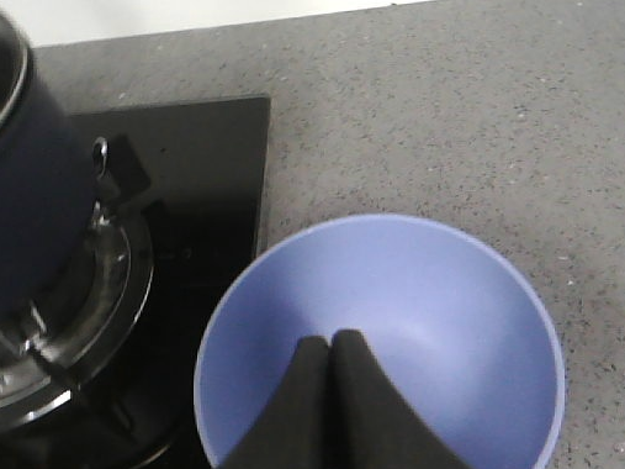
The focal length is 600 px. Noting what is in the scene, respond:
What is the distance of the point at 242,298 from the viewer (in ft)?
0.933

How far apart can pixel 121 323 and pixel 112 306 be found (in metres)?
0.014

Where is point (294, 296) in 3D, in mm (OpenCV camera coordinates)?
(-9, 31, 307)

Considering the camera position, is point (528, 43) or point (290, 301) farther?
point (528, 43)

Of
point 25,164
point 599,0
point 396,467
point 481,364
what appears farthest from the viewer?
point 599,0

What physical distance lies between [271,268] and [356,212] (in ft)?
0.371

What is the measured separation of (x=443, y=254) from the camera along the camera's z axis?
0.956 feet

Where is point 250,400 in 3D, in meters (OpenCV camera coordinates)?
(-0.028, 0.076, 0.282)

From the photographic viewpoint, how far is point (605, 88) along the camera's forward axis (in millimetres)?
421

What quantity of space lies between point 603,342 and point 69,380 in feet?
0.926

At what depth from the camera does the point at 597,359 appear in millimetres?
309

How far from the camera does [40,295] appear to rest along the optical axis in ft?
1.042

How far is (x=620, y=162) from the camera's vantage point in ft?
1.248

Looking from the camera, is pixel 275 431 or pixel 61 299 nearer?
pixel 275 431

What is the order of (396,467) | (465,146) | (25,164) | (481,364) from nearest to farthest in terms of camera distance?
(396,467), (25,164), (481,364), (465,146)

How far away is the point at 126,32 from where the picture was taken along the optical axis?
54.9cm

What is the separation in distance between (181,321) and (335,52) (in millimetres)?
258

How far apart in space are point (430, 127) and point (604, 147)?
0.114 metres

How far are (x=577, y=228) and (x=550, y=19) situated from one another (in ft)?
0.679

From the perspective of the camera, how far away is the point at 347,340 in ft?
0.363

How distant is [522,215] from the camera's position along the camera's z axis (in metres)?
0.369

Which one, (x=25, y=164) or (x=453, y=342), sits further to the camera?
(x=453, y=342)

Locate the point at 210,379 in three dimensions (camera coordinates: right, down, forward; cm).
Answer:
(-4.3, 6.1, 26.1)
